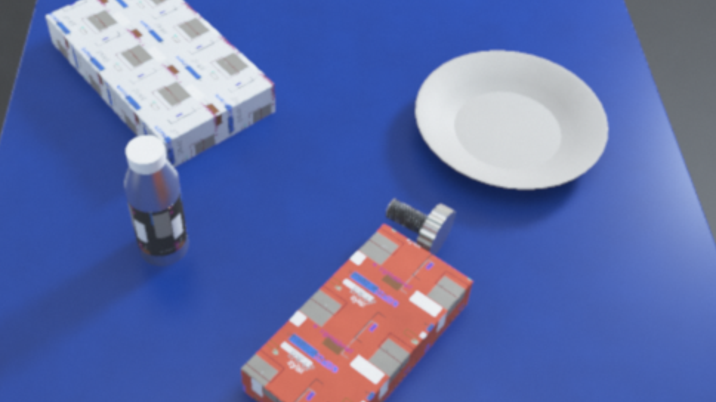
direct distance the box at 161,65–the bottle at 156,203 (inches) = 8.8
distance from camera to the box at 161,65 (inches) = 35.9
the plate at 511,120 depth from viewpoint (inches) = 36.9
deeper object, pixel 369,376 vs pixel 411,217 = pixel 411,217
